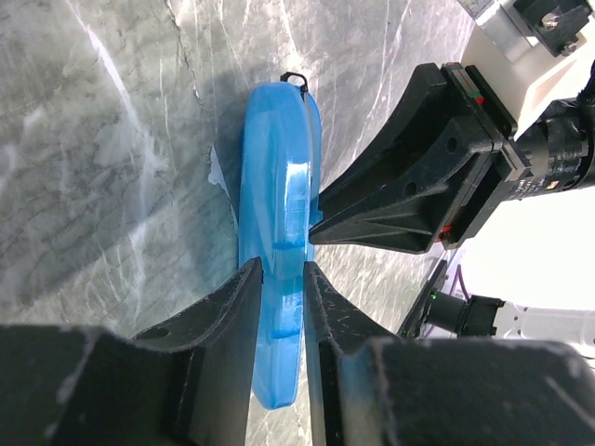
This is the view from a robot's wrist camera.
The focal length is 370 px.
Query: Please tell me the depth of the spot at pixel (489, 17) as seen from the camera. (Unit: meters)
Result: About 0.137 m
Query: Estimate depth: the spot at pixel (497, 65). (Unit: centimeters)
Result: About 16.9 cm
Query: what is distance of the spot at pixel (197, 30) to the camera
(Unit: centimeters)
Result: About 16.2 cm
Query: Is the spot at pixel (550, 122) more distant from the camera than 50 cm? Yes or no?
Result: No
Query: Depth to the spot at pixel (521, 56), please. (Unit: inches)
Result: About 6.0 in
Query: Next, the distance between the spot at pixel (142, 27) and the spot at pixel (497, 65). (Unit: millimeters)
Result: About 157 mm
